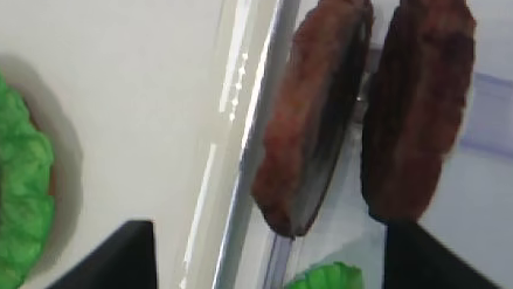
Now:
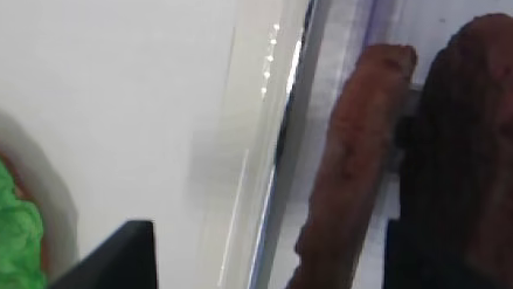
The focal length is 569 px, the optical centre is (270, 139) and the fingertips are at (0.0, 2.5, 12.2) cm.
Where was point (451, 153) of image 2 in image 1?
[396, 81]
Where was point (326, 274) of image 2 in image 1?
[285, 157]
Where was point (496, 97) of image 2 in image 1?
[423, 19]
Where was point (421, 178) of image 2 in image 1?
[376, 115]
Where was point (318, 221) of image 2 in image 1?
[279, 115]
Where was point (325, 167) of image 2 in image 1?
[286, 73]
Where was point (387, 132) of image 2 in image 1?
[336, 45]
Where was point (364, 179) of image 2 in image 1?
[317, 77]
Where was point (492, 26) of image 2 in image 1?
out of view
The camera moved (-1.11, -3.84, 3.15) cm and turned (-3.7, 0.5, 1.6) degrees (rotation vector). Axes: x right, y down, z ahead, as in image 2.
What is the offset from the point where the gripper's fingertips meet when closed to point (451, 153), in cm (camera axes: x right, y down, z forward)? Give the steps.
Same point in image 1: (396, 81)
Lens distortion: small
Corrected for the turn = (396, 81) rotated by (3.7, -0.5, -1.6) degrees = (390, 40)
Disparity in y = 40 - 153 = -113 px
Pixels from centre = 40 - 139 = -99 px
Depth = (focal length * move down - pixels from centre * move ahead) / disparity = (569 * (-3.84) - (-99) * 3.15) / (-113) = (-2184.96 - (-311.85)) / (-113) = -1873.11 / (-113) = 16.6 cm
Right of the camera = (x - centre x) * depth / focal length = (451 - 270) * 16.6 / 569 = 5.3 cm
Down from the camera = (y - centre y) * depth / focal length = (153 - 139) * 16.6 / 569 = 0.4 cm
From the fingertips = (right, down, depth) - fingertips = (5.3, 0.4, 16.6) - (0.0, 2.5, 12.2) = (5.3, -2.1, 4.4) cm
Between the fingers? no
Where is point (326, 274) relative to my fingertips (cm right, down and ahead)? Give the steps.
Same point in image 1: (285, 157)
Lens distortion: small
Corrected for the turn = (285, 157) rotated by (3.7, -0.5, -1.6) degrees = (280, 120)
Disparity in y = 120 - 274 = -154 px
Pixels from centre = 120 - 139 = -19 px
Depth = (focal length * move down - pixels from centre * move ahead) / disparity = (569 * (-3.84) - (-19) * 3.15) / (-154) = (-2184.96 - (-59.85)) / (-154) = -2125.11 / (-154) = 13.8 cm
Right of the camera = (x - centre x) * depth / focal length = (326 - 270) * 13.8 / 569 = 1.4 cm
Down from the camera = (y - centre y) * depth / focal length = (274 - 139) * 13.8 / 569 = 3.3 cm
From the fingertips = (right, down, depth) - fingertips = (1.4, 3.3, 13.8) - (0.0, 2.5, 12.2) = (1.4, 0.8, 1.6) cm
Between the fingers? maybe
